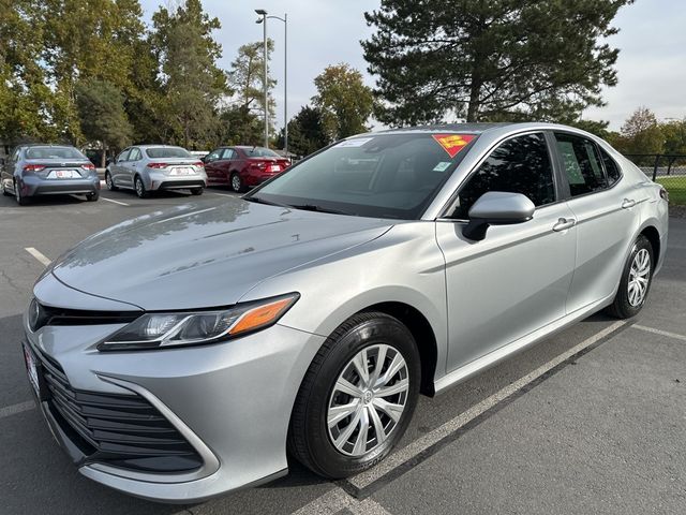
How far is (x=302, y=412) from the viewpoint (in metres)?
1.92

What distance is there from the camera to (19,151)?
11.9 meters

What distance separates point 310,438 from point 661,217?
3759 mm

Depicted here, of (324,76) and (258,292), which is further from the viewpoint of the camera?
(324,76)

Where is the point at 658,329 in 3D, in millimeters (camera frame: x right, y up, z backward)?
(2495, -572, -3969)

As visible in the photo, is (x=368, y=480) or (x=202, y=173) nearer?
(x=368, y=480)

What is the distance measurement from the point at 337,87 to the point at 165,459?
59569 millimetres

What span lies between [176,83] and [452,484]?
1805 inches

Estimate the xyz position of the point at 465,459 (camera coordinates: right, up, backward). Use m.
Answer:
(0.57, -0.95, -2.35)

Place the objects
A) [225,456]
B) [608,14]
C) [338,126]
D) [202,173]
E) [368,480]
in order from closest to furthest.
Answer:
[225,456]
[368,480]
[202,173]
[608,14]
[338,126]

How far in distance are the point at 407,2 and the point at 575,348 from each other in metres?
20.8

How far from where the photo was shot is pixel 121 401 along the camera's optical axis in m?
1.73

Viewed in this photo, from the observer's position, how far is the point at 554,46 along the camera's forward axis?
18516 millimetres

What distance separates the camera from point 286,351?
5.97ft

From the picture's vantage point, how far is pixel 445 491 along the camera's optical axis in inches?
83.8

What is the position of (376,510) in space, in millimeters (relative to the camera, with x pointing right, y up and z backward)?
(136, -1015, -2020)

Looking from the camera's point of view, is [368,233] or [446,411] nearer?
[368,233]

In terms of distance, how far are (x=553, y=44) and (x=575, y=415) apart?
1911 centimetres

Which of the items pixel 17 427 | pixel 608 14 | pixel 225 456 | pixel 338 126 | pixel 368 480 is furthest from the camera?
pixel 338 126

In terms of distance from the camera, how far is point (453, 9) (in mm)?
19766

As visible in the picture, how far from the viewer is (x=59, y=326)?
1.99 metres

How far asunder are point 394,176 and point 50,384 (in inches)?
79.0

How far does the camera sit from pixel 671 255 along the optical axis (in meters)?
6.63
